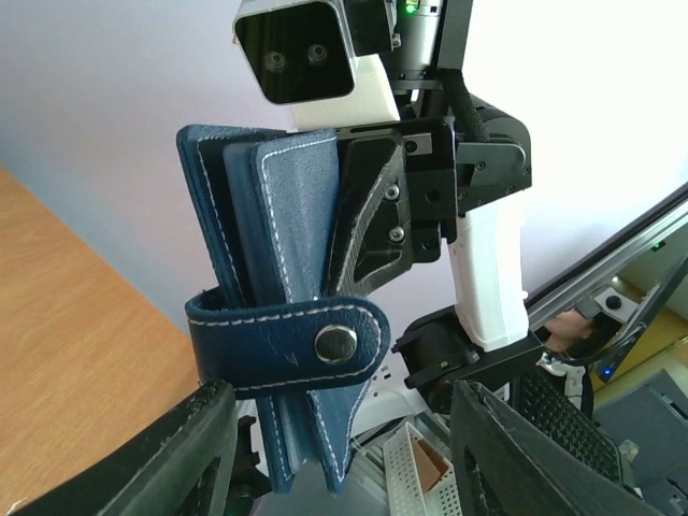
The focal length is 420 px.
- sensor-to-pixel (x=94, y=71) distance: 25.8 inches
- pixel (x=26, y=172) depth: 28.0 inches
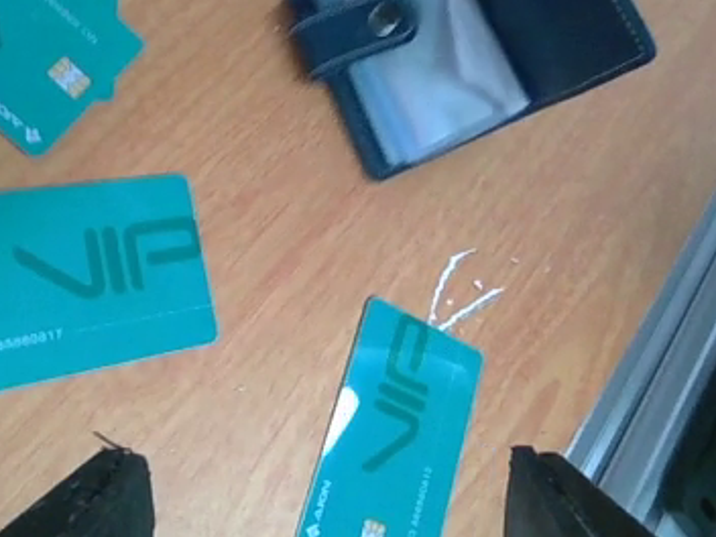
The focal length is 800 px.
- sensor-to-pixel (x=216, y=350) distance: 9.7 inches
- pixel (x=542, y=33) depth: 11.0 inches
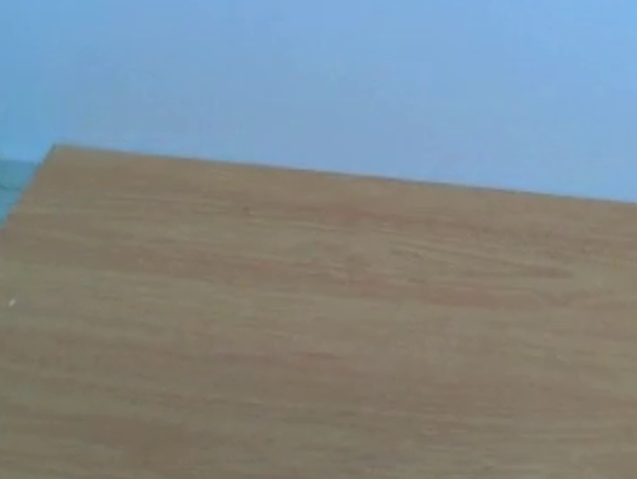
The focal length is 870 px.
- sensor-to-pixel (x=517, y=370) distance: 16.2 inches
- pixel (x=194, y=65) depth: 19.4 inches
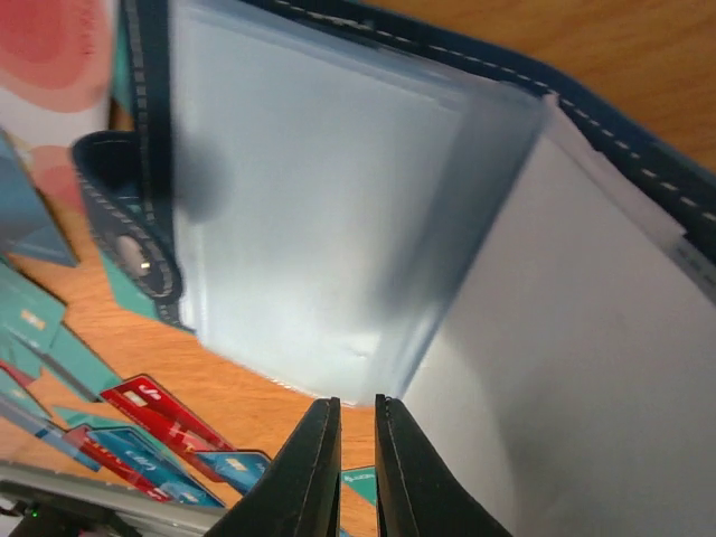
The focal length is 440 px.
- sensor-to-pixel (x=148, y=308) distance: 6.2 inches
- pixel (x=153, y=160) depth: 4.0 inches
